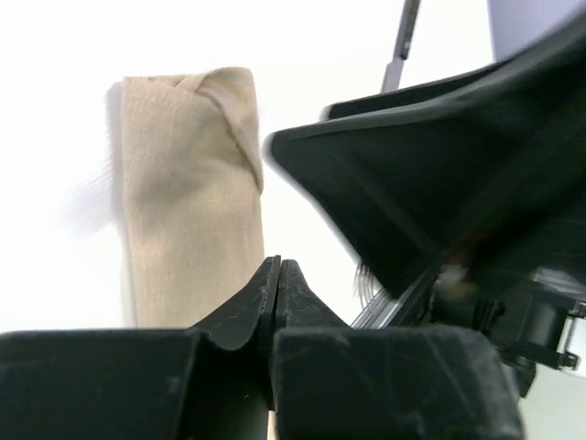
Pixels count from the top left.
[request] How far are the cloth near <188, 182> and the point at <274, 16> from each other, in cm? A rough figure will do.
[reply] Just about 13 centimeters.
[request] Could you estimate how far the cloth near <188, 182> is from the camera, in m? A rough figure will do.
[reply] 0.20 meters or so.
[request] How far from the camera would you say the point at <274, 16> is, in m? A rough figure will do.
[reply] About 0.24 meters from the camera.
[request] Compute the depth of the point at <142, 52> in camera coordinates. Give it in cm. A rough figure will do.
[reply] About 20 centimeters from the camera.
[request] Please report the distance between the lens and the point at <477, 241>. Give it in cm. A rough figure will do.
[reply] About 11 centimeters from the camera.
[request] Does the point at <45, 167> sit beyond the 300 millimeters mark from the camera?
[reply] No.
